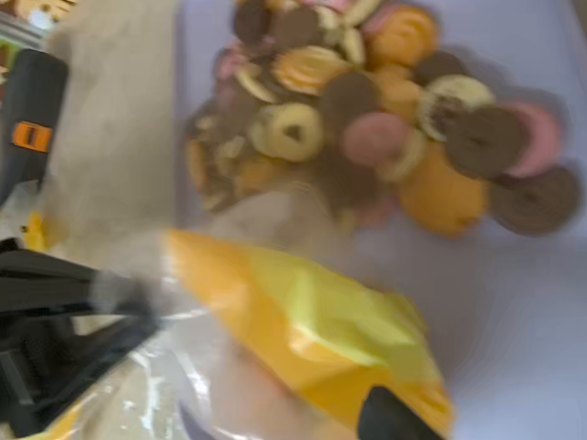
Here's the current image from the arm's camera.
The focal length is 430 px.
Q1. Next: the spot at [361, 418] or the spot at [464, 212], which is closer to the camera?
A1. the spot at [361, 418]

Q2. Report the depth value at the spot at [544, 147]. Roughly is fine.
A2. 21 cm

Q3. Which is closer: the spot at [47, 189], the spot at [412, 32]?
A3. the spot at [412, 32]

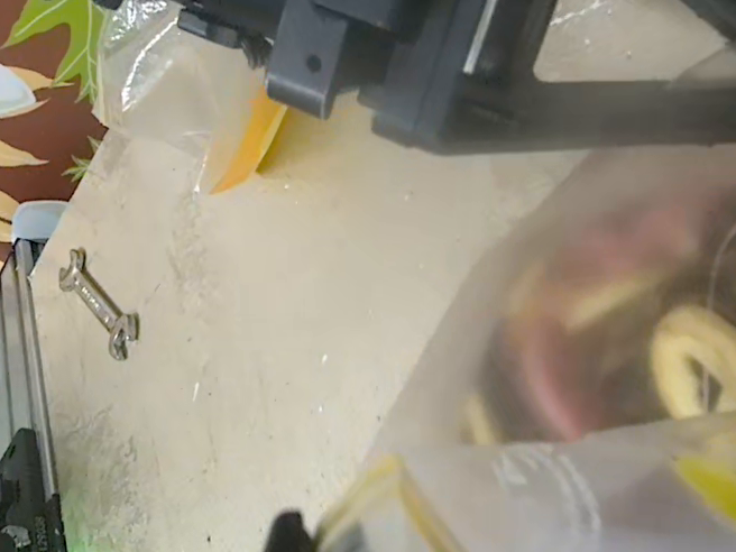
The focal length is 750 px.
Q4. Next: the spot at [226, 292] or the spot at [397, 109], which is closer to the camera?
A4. the spot at [397, 109]

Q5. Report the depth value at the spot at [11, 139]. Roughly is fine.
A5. 64 cm

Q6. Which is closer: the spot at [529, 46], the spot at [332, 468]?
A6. the spot at [529, 46]

